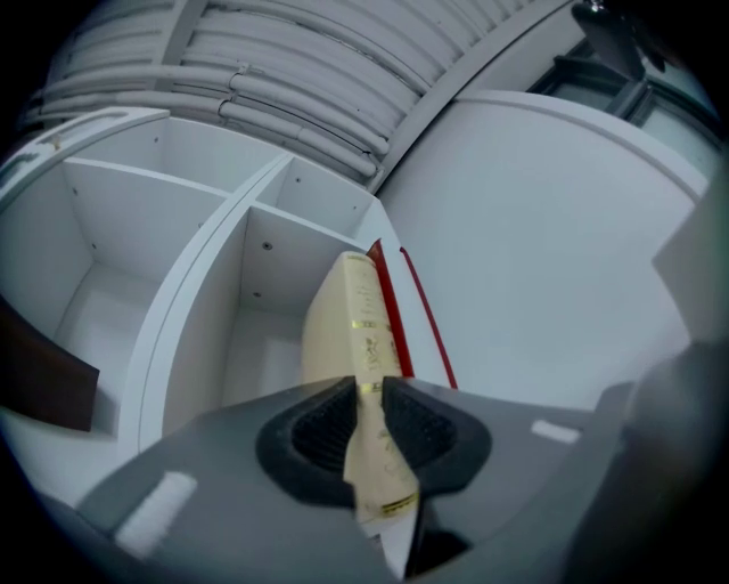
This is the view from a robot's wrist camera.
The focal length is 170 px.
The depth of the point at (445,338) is 55.4 cm.
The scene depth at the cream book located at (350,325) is 13.1 cm.
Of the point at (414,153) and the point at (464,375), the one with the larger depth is the point at (414,153).
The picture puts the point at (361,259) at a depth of 17.7 cm.
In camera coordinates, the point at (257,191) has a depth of 20.5 cm.
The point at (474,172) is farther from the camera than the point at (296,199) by 12.6 cm.
